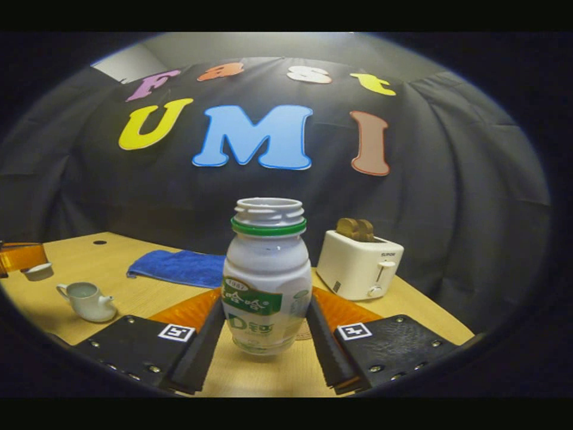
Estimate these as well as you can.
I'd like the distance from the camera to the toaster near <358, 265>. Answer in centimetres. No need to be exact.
~34 cm
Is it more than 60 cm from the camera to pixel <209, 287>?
No
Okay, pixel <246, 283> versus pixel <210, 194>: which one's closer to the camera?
Pixel <246, 283>
